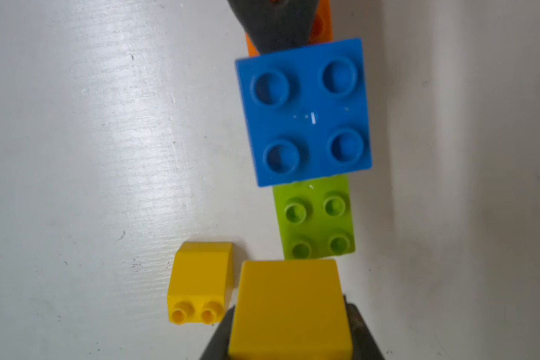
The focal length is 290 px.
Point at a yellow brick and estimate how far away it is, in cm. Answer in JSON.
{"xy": [290, 308], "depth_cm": 8.3}
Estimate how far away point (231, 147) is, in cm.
17.5
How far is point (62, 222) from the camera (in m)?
0.180
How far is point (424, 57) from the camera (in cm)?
17.0
